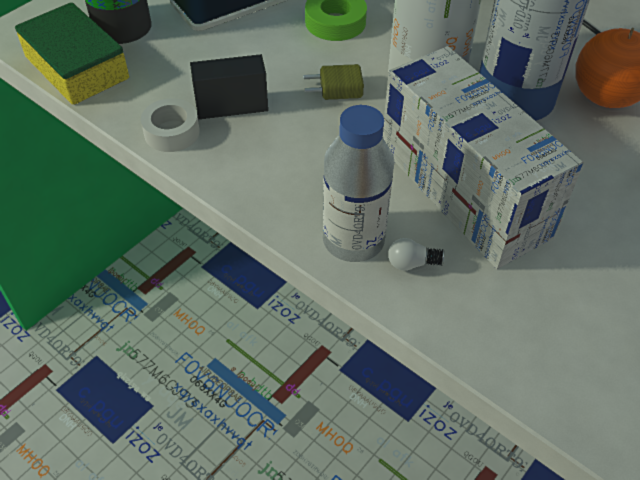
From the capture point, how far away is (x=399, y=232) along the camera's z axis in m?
0.613

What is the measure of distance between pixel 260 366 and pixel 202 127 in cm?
91.9

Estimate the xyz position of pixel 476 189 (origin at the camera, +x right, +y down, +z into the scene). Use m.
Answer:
(0.118, -0.038, 0.566)

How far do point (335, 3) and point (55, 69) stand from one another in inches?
11.50

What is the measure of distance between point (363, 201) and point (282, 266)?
10.3 centimetres

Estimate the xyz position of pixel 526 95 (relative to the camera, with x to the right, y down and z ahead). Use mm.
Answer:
(184, -128, 670)

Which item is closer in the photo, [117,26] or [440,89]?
[440,89]

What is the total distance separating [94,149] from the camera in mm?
1457

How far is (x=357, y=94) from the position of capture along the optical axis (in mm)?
706

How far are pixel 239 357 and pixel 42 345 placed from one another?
1.344ft

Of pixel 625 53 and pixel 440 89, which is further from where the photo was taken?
pixel 625 53

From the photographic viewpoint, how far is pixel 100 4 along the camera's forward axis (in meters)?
0.727

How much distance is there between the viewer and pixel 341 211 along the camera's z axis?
550mm

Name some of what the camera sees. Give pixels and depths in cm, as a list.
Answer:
- bulb (413, 255): 57.1 cm
- box (229, 86): 67.0 cm

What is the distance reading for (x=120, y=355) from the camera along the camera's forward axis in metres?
1.546

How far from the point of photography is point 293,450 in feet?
4.668

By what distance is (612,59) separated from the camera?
26.02 inches

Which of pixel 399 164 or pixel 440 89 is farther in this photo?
pixel 399 164
